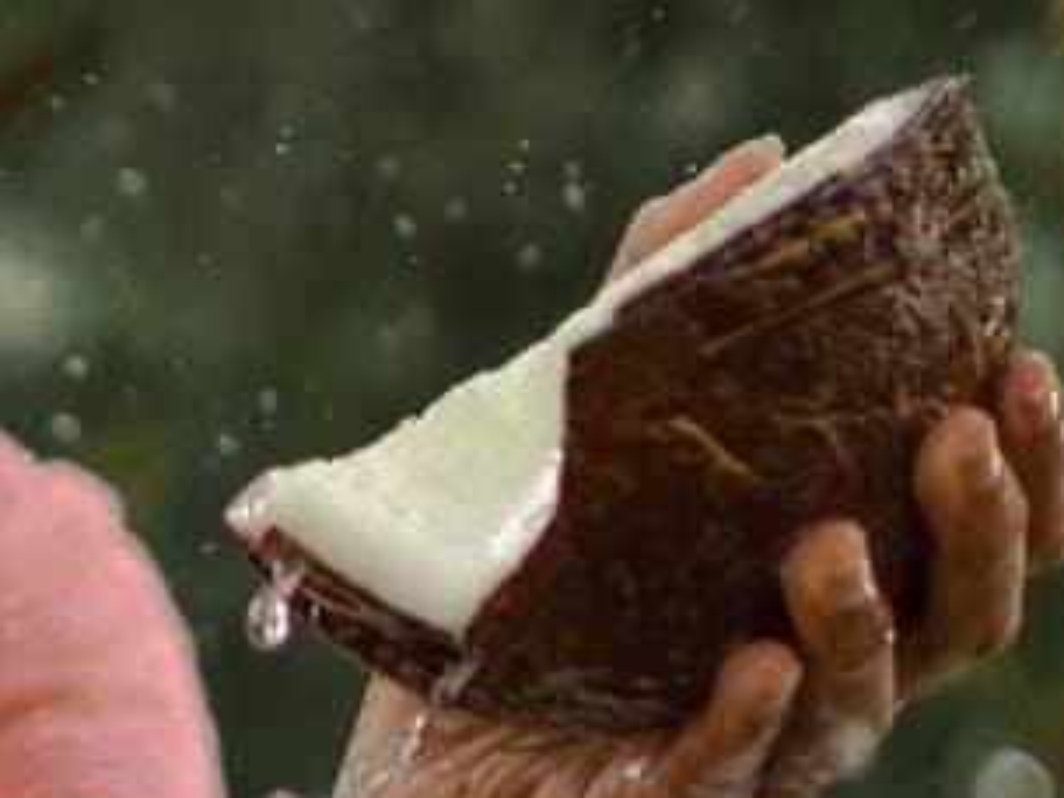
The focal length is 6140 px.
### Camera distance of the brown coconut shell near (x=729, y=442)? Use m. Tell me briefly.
The depth is 0.85 m.

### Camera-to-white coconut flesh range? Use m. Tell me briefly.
It's about 0.96 m away.

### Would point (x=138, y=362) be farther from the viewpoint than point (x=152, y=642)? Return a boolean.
True

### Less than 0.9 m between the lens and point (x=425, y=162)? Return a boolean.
False

